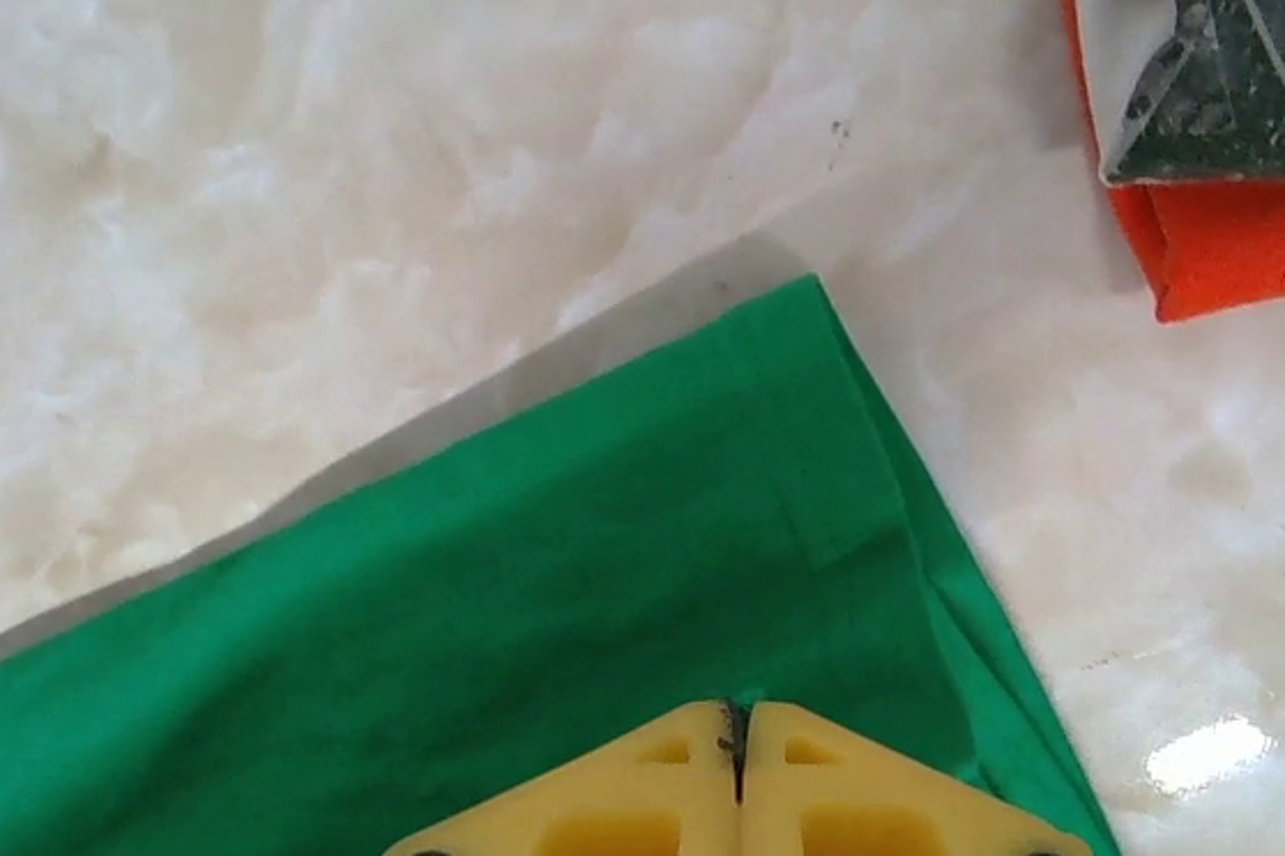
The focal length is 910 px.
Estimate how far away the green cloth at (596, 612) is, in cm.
19.8
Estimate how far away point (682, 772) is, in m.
0.078
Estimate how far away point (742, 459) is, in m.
0.181
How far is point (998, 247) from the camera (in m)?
0.176
